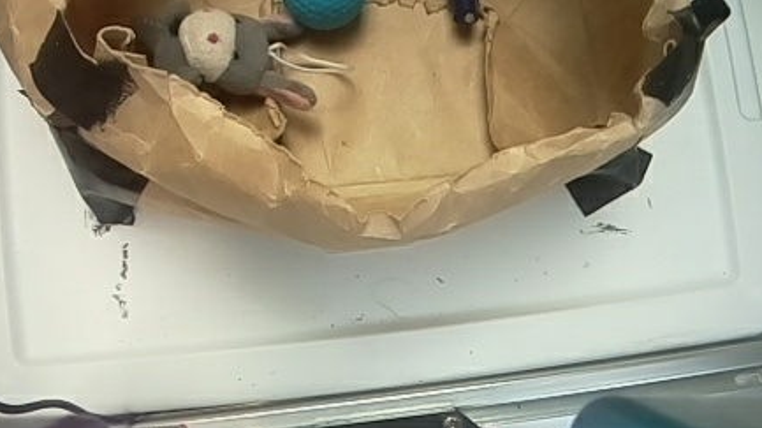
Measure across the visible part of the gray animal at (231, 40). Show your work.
True size ≈ 3.5 cm
Edges: (220, 87), (238, 14)
Size in the image = √((238 - 220)² + (87 - 14)²) = 75 px
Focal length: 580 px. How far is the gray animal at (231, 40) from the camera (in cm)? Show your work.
Distance = focal length · true size / size in the image = 580 · 3.5 / 75 = 27.1 cm
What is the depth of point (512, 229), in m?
0.28
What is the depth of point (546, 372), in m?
0.28
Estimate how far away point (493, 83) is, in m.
0.28
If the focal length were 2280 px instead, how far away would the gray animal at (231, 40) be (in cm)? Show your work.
Distance = focal length · true size / size in the image = 2280 · 3.5 / 75 = 106.4 cm
